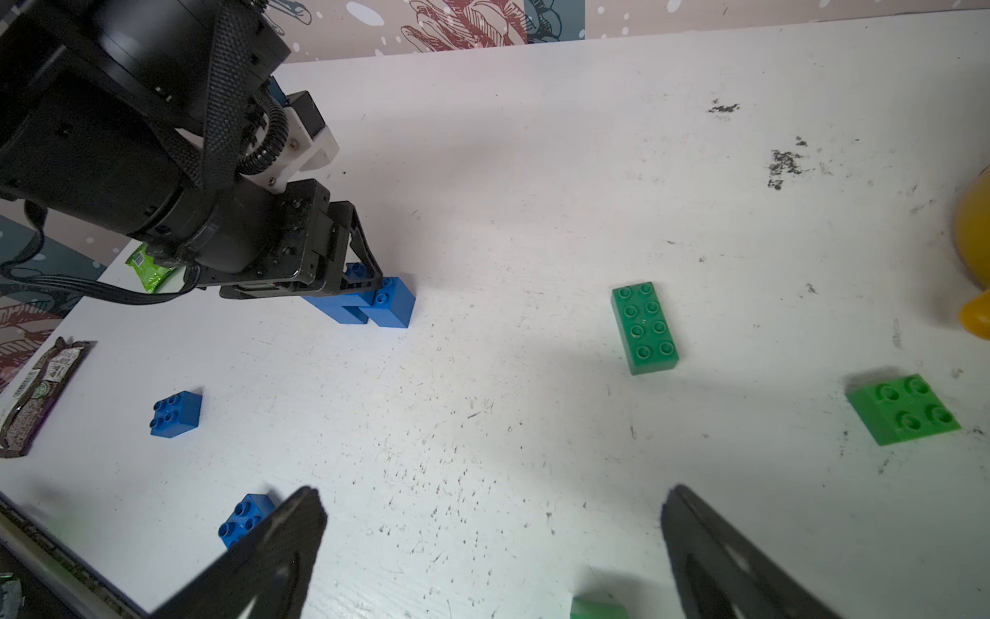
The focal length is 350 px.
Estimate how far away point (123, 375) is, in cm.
39.9
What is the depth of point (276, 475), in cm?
30.1
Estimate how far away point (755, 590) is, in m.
0.06
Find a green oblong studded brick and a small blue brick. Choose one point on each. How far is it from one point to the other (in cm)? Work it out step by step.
Green oblong studded brick: pixel (647, 342), depth ≈ 26.0 cm
Small blue brick: pixel (177, 411), depth ≈ 33.5 cm
Offset across the image ≈ 42.6 cm
Depth offset = 33.5 - 26.0 = 7.5 cm
Straight-line distance = √(offset across the image² + depth offset²) = √(42.6² + 7.5²) = 43.3 cm
